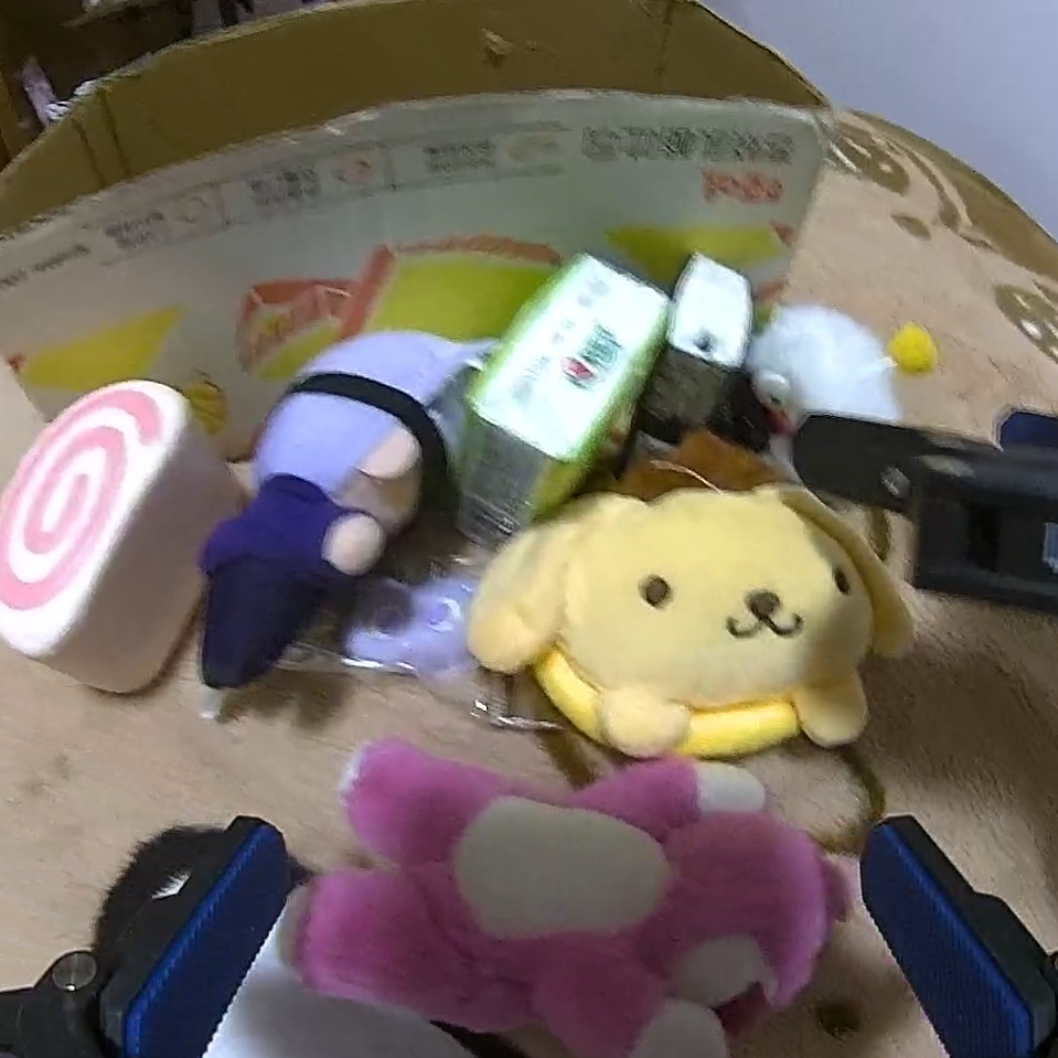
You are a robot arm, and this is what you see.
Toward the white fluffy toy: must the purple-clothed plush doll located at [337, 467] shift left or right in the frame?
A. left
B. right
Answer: B. right
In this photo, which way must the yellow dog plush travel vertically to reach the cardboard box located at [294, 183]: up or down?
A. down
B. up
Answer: B. up
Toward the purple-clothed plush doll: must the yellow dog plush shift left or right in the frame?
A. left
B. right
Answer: A. left
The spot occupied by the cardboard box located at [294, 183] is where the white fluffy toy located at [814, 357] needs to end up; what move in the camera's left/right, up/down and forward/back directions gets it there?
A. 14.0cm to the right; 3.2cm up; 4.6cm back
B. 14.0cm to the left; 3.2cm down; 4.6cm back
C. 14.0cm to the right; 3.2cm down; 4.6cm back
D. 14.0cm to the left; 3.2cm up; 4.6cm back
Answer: D. 14.0cm to the left; 3.2cm up; 4.6cm back
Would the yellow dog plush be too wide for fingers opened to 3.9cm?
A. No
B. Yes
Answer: B. Yes
